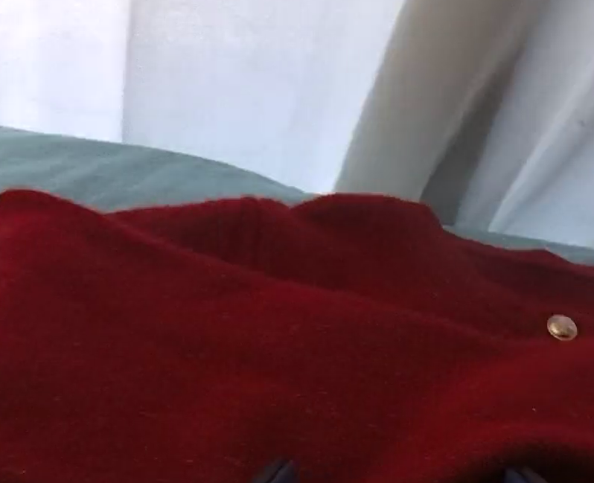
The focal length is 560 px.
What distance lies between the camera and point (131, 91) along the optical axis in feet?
1.219

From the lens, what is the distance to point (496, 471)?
12.6 centimetres

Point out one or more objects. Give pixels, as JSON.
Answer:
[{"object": "sleeve", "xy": [277, 413]}]

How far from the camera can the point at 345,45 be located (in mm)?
355

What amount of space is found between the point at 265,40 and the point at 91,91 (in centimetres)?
12.9

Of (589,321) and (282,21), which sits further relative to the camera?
(282,21)

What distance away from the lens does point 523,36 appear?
1.093ft

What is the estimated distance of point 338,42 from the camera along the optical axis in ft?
1.161

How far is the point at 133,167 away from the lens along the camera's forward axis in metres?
0.332

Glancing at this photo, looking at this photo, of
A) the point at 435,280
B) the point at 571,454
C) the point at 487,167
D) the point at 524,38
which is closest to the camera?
the point at 571,454

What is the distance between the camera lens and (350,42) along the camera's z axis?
0.353m

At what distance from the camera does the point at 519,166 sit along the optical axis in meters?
0.402

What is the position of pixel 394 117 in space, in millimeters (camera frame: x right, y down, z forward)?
(66, -89, 383)

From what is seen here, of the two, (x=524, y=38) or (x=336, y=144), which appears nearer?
(x=524, y=38)

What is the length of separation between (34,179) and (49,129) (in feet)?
0.327

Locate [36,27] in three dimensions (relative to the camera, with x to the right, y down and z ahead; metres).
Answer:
(-0.187, -0.155, 0.341)

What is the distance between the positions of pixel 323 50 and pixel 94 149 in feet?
0.532

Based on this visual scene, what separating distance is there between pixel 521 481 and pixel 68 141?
0.341m
